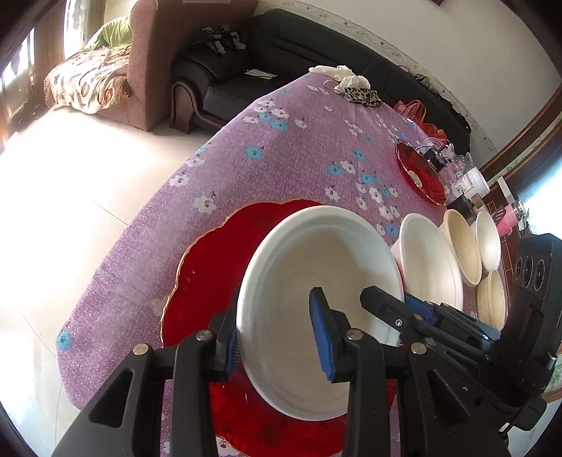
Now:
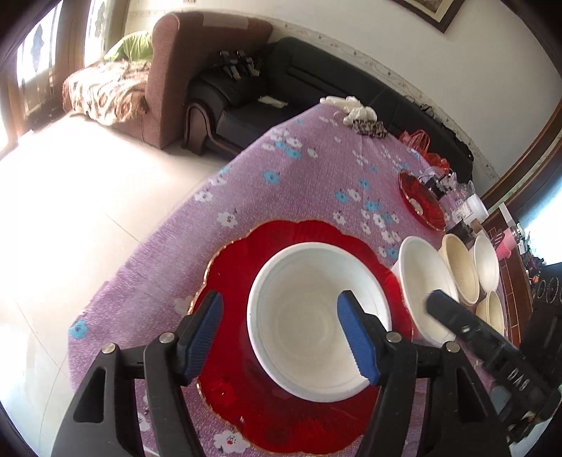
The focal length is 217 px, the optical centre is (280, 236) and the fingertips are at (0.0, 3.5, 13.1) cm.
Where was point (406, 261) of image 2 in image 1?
[407, 240]
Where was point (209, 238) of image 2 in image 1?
[186, 228]
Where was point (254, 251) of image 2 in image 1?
[233, 240]
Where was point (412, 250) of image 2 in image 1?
[412, 228]
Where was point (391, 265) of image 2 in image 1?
[391, 244]
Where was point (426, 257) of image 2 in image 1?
[427, 235]
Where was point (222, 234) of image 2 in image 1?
[200, 222]
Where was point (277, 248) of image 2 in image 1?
[262, 235]
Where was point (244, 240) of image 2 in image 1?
[220, 230]
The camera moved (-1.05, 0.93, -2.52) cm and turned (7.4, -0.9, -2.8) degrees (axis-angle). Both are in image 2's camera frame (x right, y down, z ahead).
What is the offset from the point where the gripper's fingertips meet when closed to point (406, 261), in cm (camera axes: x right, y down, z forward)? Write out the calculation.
Same point in image 1: (407, 240)
Lens distortion: too large to triangulate
Depth ≈ 23.4 cm
Right of the camera ≈ 15.5 cm
Down from the camera ≈ 3.1 cm
From the fingertips = (right, down, depth) − fingertips = (15.5, 3.1, 23.4) − (0.0, 3.5, 13.1) = (15.5, -0.4, 10.3) cm
If I closed now, would that point be between the fingertips? no
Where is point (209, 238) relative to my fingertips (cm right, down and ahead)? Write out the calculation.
Same point in image 1: (186, 228)
Lens distortion: too large to triangulate
Depth ≈ 19.7 cm
Right of the camera ≈ -6.7 cm
Down from the camera ≈ 0.2 cm
From the fingertips = (right, down, depth) − fingertips = (-6.7, 0.2, 19.7) − (0.0, 3.5, 13.1) = (-6.7, -3.3, 6.6) cm
If I closed now, would that point be between the fingertips? no
